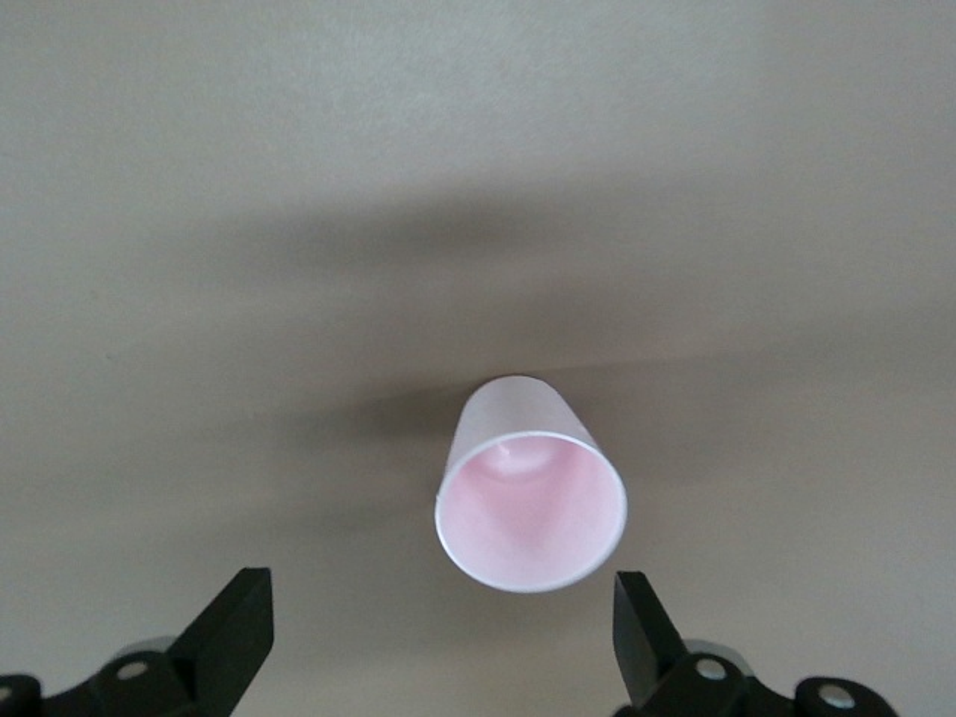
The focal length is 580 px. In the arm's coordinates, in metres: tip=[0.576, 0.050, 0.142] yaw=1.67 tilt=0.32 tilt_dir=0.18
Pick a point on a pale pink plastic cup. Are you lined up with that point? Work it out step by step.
Pale pink plastic cup: pixel (532, 499)
Spot straight below the gripper: (453, 371)
Gap right in the picture ~ 0.038 m
Gap up in the picture ~ -0.060 m
Picture right, in the arm's axes = (cos(yaw), sin(yaw)) = (cos(1.67), sin(1.67)) = (-0.099, 0.995)
Picture up, in the arm's axes = (-sin(yaw), cos(yaw)) = (-0.995, -0.099)
Move = gap right * picture right + gap up * picture up = 0.038 * (-0.099, 0.995) + (-0.060) * (-0.995, -0.099) = (0.056, 0.044) m
Target = tip + move = (0.576, 0.050) + (0.056, 0.044) = (0.632, 0.094) m
Distance to move = sqrt(0.056**2 + 0.044**2) = 0.071 m
Lined up (within 0.02 m)? 0.071 >= 0.02, so no
